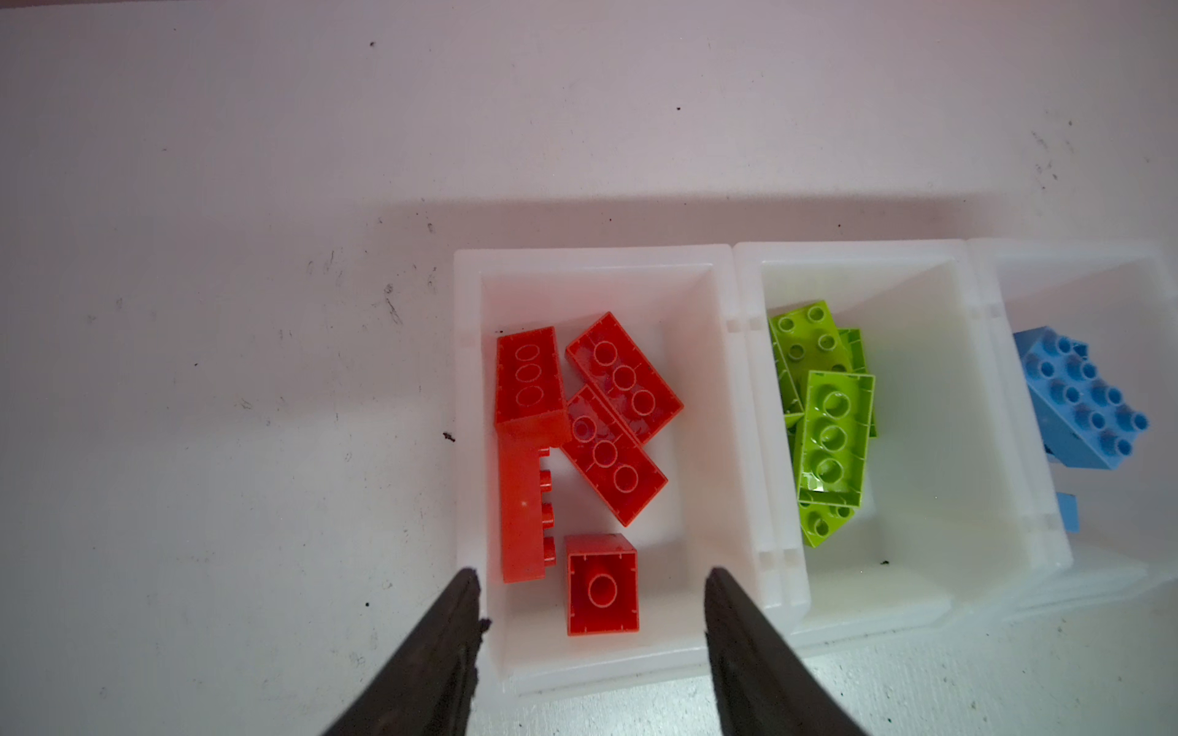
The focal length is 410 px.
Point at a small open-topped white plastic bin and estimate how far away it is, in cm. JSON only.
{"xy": [951, 540], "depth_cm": 20.6}
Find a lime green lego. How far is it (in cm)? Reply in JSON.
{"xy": [824, 519], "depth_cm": 22.0}
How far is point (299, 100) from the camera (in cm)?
25.6
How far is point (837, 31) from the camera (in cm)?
32.6
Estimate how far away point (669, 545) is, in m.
0.231
